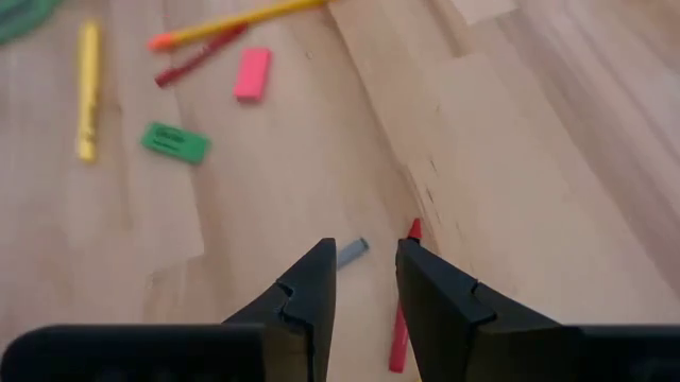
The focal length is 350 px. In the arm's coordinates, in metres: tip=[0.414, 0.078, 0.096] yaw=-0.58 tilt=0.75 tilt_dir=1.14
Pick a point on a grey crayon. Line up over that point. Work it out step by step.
Grey crayon: pixel (353, 252)
Spot straight below the gripper: (378, 289)
Error right in the image ≈ -0.015 m
Error up in the image ≈ 0.023 m
Image right, in the arm's axes = (cos(yaw), sin(yaw)) = (cos(-0.58), sin(-0.58)) = (0.836, -0.548)
Image up, in the arm's axes = (-sin(yaw), cos(yaw)) = (0.548, 0.836)
Move = error right × image right + error up × image up = -0.015 × (0.836, -0.548) + 0.023 × (0.548, 0.836) = (0.000, 0.027) m
Goal = tip + move = (0.414, 0.078) + (0.000, 0.027) = (0.414, 0.105) m
Length of the move = √(0.000² + 0.027²) = 0.027 m
Lined up to begin with (within 0.02 m)? 0.027 ≥ 0.02, so no
